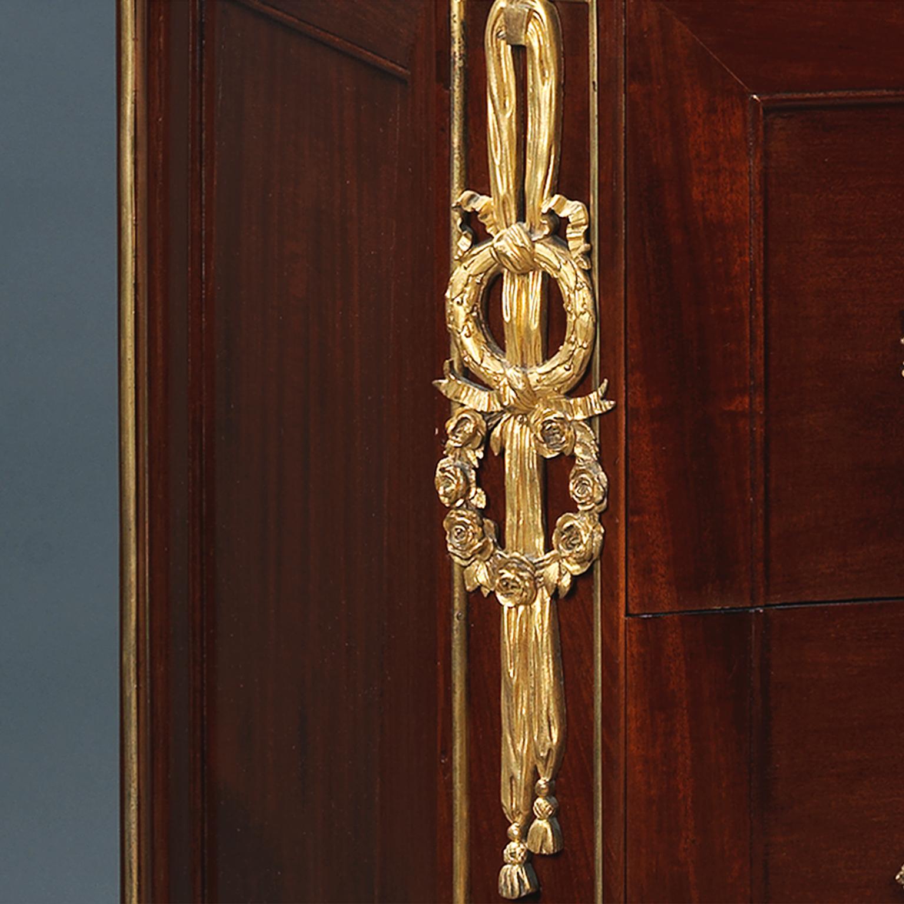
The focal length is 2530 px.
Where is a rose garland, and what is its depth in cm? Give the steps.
Position in the image: (484, 531)
Edges: (507, 412), (532, 600)
Size in pixels = sqrt((532 - 507)^2 + (600 - 412)^2) = 190 px
True size ≈ 7.4 cm
Distance from the camera = focal length * true size / size in pixels = 2530 * 7.4 / 190 = 98.5 cm
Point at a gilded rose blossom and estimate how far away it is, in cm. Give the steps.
Position in the image: (578, 541)
Edges: (577, 573), (578, 514)
Size in pixels = sqrt((578 - 577)^2 + (573 - 514)^2) = 59 px
True size ≈ 2.3 cm
Distance from the camera = focal length * true size / size in pixels = 2530 * 2.3 / 59 = 98.6 cm
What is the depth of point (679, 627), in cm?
95.7
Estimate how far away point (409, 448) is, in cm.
101.8
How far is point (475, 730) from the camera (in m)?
1.000
